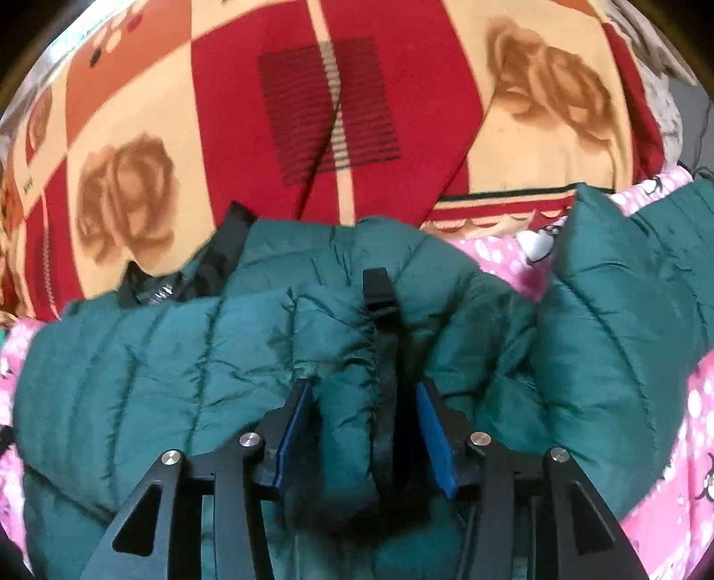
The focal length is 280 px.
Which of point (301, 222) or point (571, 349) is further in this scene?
point (301, 222)

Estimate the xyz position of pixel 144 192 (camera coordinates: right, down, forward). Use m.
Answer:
(-0.223, -0.128, 0.199)

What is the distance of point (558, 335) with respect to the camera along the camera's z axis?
0.327 ft

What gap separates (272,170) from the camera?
0.201 metres

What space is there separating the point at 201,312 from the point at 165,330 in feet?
0.093

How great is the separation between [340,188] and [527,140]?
19.2cm

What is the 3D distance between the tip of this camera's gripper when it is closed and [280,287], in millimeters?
91

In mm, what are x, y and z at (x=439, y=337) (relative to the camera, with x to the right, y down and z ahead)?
(43, 11, 144)

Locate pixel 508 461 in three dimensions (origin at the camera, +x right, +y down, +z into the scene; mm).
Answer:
(42, 41, 62)

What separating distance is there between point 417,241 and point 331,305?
76 mm

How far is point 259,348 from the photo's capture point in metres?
0.133

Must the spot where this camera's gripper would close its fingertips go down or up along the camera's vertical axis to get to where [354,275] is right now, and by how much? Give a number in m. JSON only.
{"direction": "up", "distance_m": 0.062}

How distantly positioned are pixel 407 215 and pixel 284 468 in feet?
0.672

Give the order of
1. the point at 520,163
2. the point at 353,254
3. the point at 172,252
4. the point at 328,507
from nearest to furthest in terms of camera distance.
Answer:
the point at 328,507, the point at 353,254, the point at 520,163, the point at 172,252

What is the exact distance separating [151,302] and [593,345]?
11.67 inches

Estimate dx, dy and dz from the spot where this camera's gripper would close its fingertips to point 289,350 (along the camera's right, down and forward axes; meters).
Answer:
(-0.036, -0.020, 0.005)

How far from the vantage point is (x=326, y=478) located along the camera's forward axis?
0.304 ft

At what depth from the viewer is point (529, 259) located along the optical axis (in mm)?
196

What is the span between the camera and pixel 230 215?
0.196 metres

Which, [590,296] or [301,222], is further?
[301,222]

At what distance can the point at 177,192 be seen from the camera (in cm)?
20.3

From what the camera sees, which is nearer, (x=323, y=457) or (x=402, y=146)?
(x=323, y=457)

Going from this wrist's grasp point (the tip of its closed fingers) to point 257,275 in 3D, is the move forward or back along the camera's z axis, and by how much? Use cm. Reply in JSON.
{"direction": "forward", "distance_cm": 5.5}

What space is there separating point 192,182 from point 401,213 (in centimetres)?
19.6

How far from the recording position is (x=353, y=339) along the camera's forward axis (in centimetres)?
12.9

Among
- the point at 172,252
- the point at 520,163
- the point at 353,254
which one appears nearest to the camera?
the point at 353,254

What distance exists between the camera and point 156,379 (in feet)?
0.415
